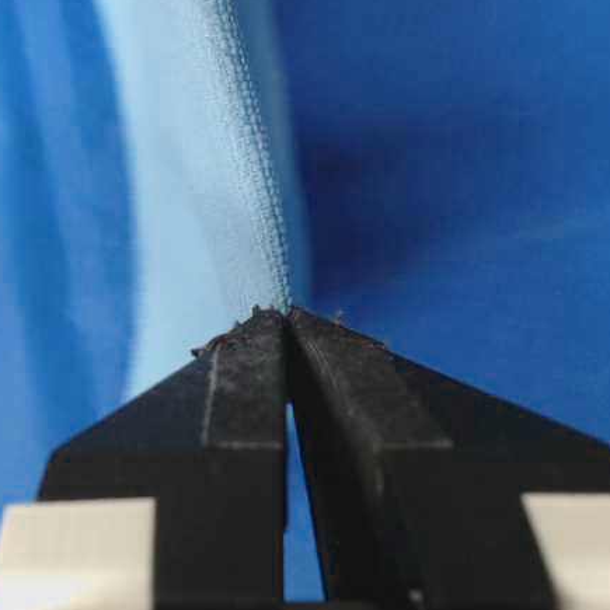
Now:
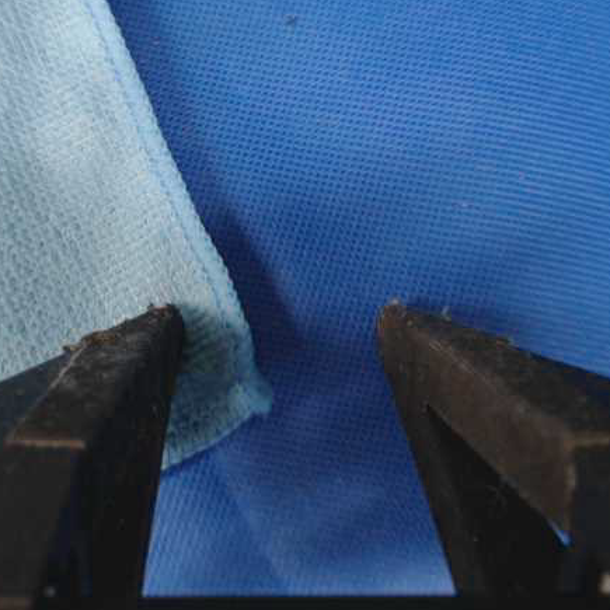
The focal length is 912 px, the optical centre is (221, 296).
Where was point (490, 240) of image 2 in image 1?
out of view
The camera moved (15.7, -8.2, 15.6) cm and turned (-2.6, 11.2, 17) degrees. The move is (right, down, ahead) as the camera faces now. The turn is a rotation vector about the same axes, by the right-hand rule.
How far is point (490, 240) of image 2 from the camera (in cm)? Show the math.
In image 1: out of view, so can't triangulate
Estimated depth ≈ 17.1 cm
